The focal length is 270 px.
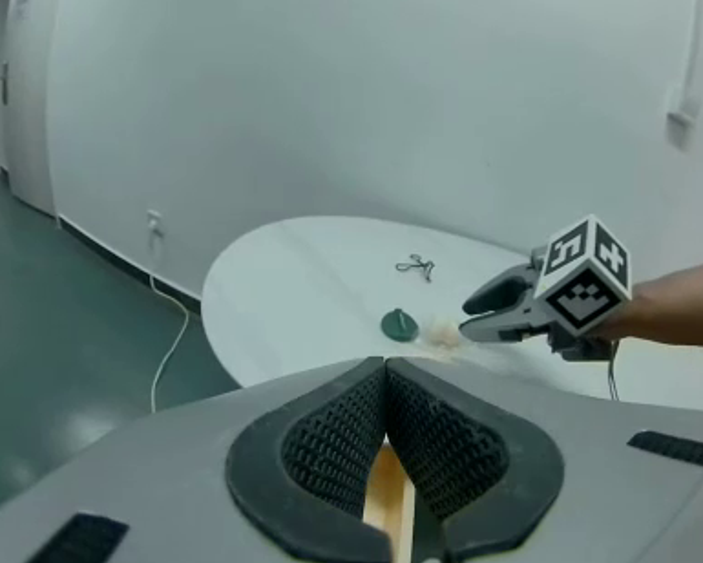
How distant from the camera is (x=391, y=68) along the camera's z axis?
0.577m

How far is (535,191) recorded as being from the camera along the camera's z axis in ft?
2.091

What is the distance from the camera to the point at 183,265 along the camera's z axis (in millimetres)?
1167

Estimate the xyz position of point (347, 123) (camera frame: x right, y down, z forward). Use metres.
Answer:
(-0.017, -0.438, 0.686)

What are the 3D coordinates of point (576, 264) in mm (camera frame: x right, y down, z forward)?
(190, -7, 193)

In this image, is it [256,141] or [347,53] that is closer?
[347,53]

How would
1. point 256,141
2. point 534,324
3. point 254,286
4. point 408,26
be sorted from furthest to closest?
point 256,141
point 408,26
point 254,286
point 534,324

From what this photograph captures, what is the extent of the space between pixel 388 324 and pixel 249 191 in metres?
0.725

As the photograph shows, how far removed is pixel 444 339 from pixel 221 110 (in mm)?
934

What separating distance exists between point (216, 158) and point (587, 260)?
1037 mm

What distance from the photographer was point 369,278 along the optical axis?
0.501m

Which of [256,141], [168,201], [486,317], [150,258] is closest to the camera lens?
[486,317]

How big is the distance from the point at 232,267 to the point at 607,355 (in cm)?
53.8

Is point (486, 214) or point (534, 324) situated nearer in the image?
point (534, 324)

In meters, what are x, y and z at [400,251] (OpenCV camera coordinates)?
(0.110, -0.066, 0.608)

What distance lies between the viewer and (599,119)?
0.478m

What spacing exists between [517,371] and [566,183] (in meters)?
0.576

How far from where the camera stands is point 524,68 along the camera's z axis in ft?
1.576

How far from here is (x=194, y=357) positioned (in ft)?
3.667

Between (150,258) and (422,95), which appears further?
(150,258)

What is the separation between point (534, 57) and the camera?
0.457 meters

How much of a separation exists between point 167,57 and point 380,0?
2.649 ft

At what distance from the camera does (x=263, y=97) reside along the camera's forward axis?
0.708m
